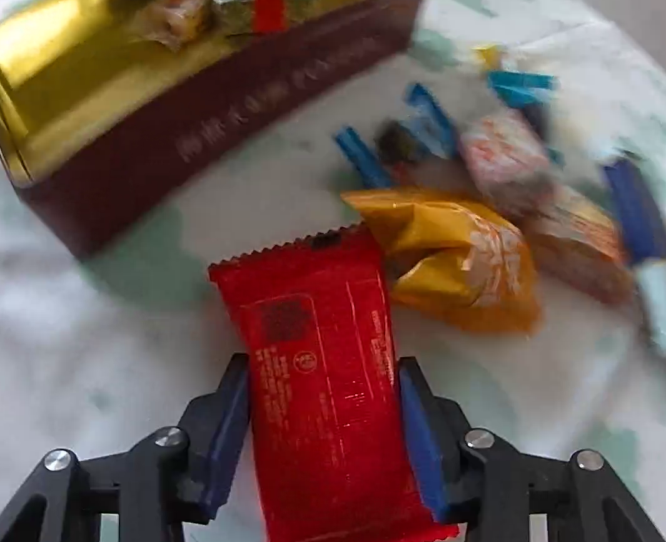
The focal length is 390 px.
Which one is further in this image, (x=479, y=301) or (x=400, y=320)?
(x=400, y=320)

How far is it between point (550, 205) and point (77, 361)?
0.213m

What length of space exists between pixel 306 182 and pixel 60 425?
14.7 cm

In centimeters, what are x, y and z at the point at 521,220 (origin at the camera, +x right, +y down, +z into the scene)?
(8.0, -2.1, 14.8)

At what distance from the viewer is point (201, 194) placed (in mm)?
159

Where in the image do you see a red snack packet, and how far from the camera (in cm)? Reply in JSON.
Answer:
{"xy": [330, 393], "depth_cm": 10.7}

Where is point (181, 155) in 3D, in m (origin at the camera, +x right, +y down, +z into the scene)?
(-0.061, -0.046, 0.141)

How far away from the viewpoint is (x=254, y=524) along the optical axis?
0.110 metres

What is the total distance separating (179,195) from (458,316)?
0.125m

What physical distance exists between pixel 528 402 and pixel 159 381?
0.145 metres

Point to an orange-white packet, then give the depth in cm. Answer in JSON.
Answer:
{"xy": [506, 156], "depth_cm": 14.7}

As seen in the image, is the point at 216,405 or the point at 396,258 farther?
the point at 396,258

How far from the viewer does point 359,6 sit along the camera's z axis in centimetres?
14.9

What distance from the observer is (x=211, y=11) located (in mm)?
195

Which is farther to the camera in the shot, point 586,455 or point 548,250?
point 548,250

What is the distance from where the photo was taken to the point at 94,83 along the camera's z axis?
0.182 meters

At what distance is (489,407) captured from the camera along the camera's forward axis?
136 mm

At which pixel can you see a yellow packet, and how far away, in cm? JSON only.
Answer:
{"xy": [455, 261], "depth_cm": 12.0}

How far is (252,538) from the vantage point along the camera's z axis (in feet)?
0.352

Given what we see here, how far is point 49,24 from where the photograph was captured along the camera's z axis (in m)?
0.159
